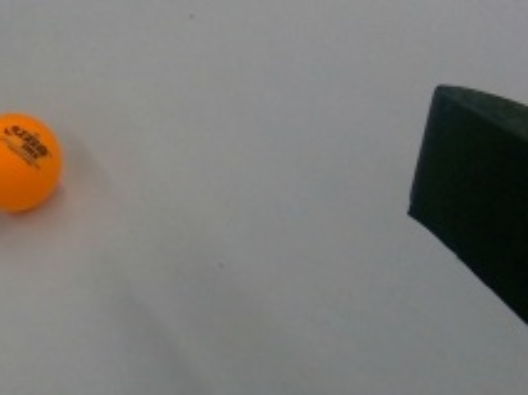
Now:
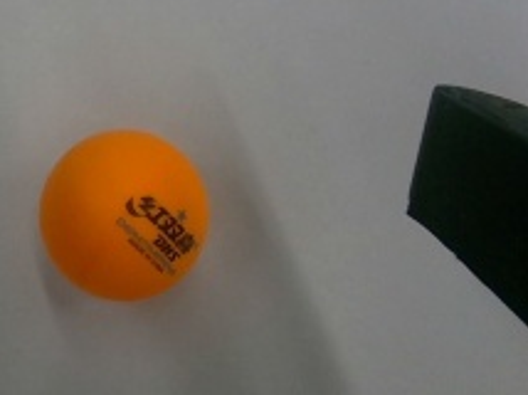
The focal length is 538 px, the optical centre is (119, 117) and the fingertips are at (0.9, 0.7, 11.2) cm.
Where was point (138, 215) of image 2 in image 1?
[12, 135]
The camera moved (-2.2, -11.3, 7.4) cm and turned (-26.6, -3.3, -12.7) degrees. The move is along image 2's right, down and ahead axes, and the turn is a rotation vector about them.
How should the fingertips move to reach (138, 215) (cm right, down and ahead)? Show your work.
Match in image 1: (12, 135)
Lens distortion: small
Without the rotation = (12, 135) rotated by (26.6, 3.3, 12.7) degrees = (63, -151)
Shift in y = -151 − 215 = -366 px
Pixels from centre = -151 − 117 = -268 px
Depth = (focal length × move down − pixels from centre × move ahead) ÷ shift = (538 × (-11.3) − (-268) × 7.4) ÷ (-366) = (-6079.4 − (-1983.2)) ÷ (-366) = -4096.2 ÷ (-366) = 11.2 cm
Right of the camera = (x − centre x) × depth ÷ focal length = (138 − 119) × 11.2 ÷ 538 = 0.4 cm
Down from the camera = (y − centre y) × depth ÷ focal length = (215 − 117) × 11.2 ÷ 538 = 2.0 cm
From the fingertips = (right, down, depth) − fingertips = (0.4, 2.0, 11.2) − (0.9, 0.7, 11.2) = (-0.5, 1.3, 0.0) cm
Would the fingertips close on that exact spot? maybe
